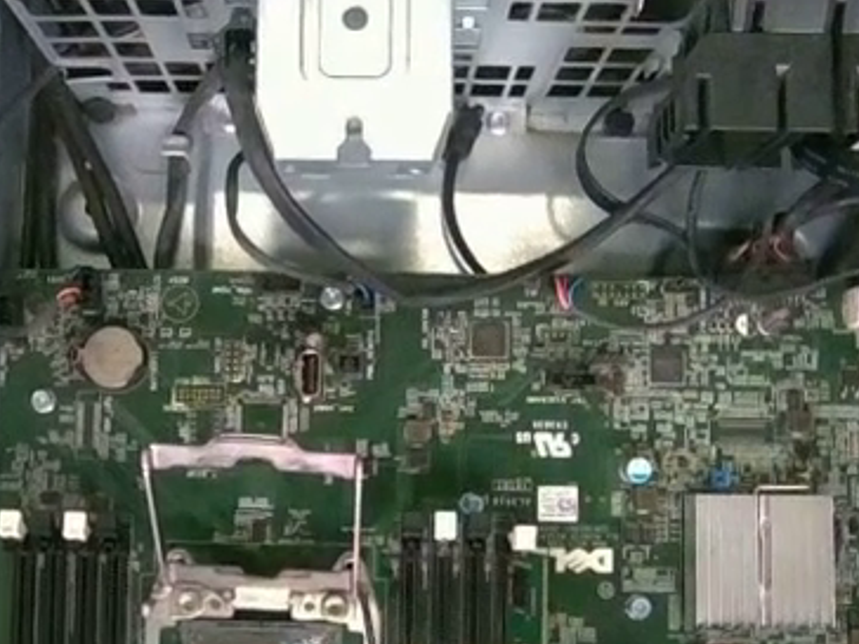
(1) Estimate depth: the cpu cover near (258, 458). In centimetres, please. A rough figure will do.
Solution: approximately 30 centimetres
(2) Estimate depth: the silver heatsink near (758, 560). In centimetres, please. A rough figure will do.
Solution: approximately 29 centimetres
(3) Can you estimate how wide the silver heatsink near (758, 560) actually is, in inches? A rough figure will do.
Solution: approximately 2 inches
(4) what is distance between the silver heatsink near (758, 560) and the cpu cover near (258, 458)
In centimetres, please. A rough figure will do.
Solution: approximately 16 centimetres
